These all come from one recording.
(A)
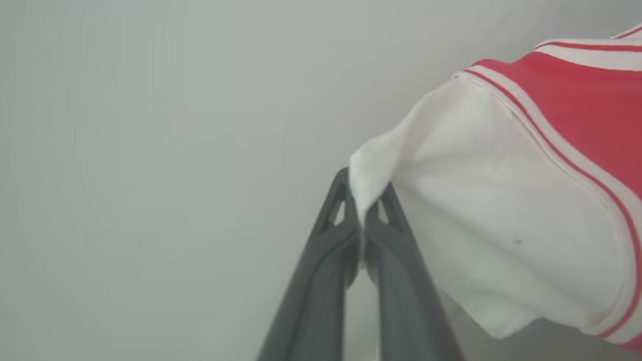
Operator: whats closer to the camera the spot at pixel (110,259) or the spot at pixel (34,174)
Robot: That's the spot at pixel (34,174).
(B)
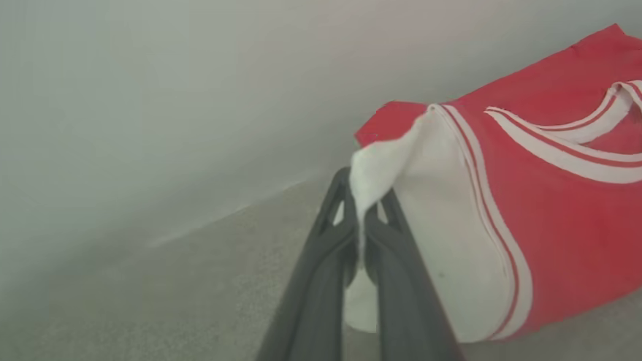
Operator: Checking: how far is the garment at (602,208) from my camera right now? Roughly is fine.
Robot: The depth is 8 inches.
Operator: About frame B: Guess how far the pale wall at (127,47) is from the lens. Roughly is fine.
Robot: Estimated at 14 inches.
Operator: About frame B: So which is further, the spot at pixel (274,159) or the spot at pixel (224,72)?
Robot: The spot at pixel (274,159) is further away.
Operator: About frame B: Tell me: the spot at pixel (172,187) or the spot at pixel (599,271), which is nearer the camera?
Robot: The spot at pixel (599,271), it seems.
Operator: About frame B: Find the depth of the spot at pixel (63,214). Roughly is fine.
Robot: It's 18 inches away.
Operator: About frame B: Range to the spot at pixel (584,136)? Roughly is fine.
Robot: Roughly 10 inches from the viewpoint.
